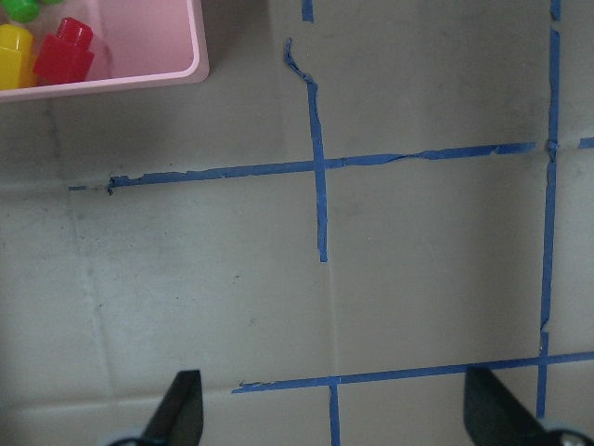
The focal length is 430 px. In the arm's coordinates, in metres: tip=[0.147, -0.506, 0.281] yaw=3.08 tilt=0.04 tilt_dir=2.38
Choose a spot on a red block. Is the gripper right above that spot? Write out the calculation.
Red block: pixel (65, 59)
Spot straight below the gripper: (302, 240)
Gap right in the image ≈ -0.206 m
Gap up in the image ≈ 0.173 m
Image right, in the arm's axes = (cos(yaw), sin(yaw)) = (cos(3.08), sin(3.08)) = (-0.998, 0.062)
Image up, in the arm's axes = (-sin(yaw), cos(yaw)) = (-0.062, -0.998)
Move = gap right × image right + gap up × image up = -0.206 × (-0.998, 0.062) + 0.173 × (-0.062, -0.998) = (0.195, -0.185) m
Goal = tip + move = (0.147, -0.506) + (0.195, -0.185) = (0.342, -0.691) m
Distance to move = √(0.195² + (-0.185)²) = 0.269 m
Lined up (within 0.02 m)? 0.269 ≥ 0.02, so no
